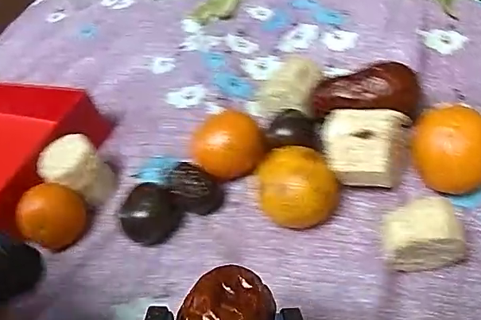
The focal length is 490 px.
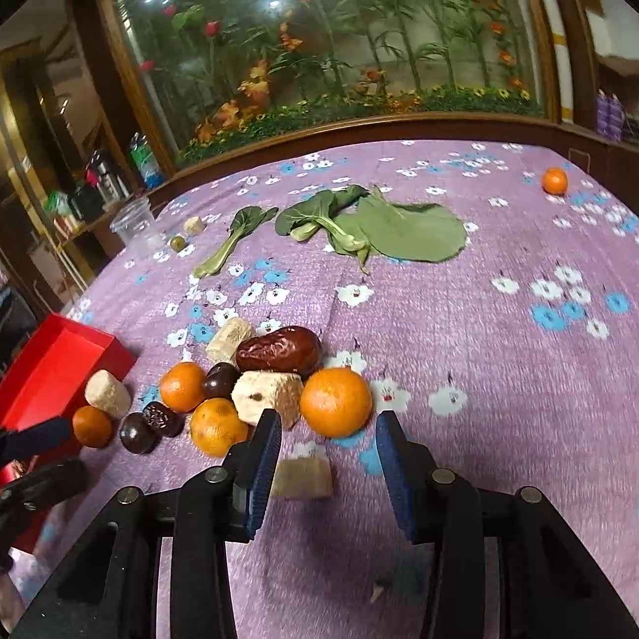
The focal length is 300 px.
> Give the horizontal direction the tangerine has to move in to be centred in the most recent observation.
right
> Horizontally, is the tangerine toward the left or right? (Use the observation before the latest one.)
right
